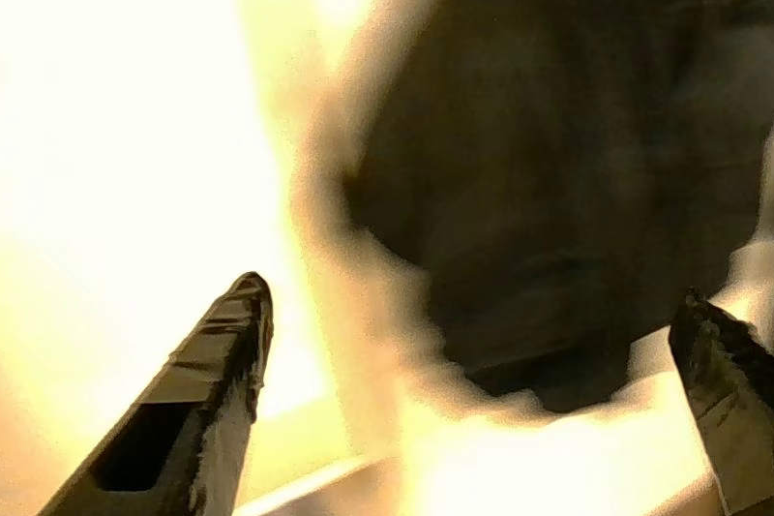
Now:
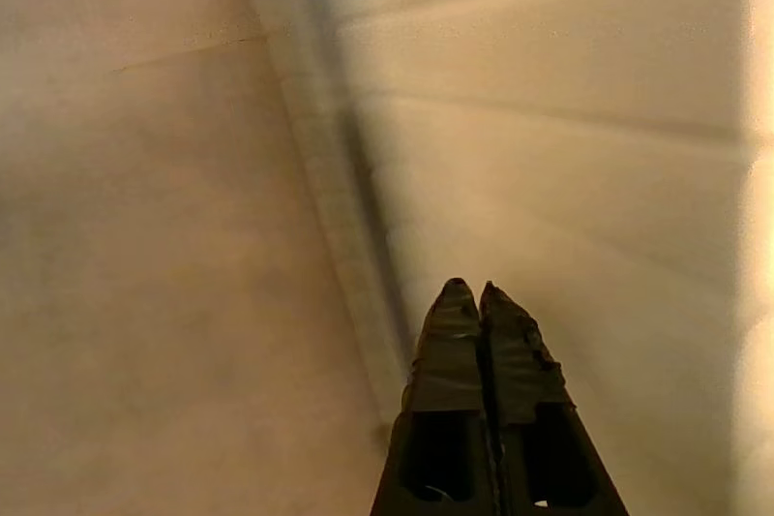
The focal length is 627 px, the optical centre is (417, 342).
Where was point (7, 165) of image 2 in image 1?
out of view
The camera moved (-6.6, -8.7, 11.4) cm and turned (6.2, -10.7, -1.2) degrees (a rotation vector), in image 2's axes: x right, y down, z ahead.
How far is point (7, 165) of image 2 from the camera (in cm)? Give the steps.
In image 1: out of view, so can't triangulate
Depth by eye: about 41.3 cm
